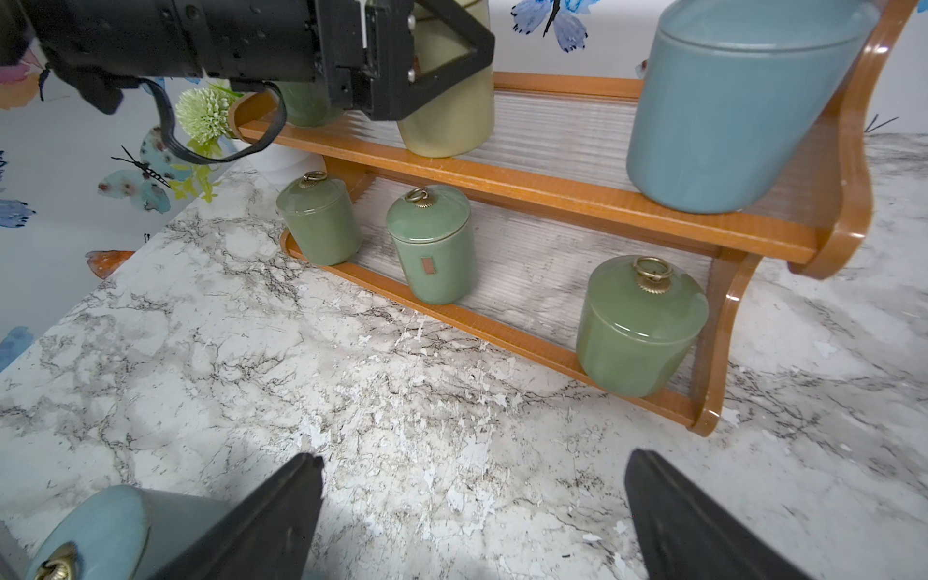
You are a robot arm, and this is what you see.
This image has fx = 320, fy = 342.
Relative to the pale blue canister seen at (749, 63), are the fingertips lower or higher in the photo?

The fingertips are lower in the photo.

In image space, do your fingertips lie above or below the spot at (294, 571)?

In the photo, the fingertips are above the spot at (294, 571).

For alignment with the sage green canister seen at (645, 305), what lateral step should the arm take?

That's 111 millimetres to the right.

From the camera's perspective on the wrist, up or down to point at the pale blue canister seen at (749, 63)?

Head up to aim at the pale blue canister seen at (749, 63).

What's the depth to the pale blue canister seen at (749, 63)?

About 125 millimetres.

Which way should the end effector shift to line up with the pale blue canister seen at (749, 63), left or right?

Easy: right.

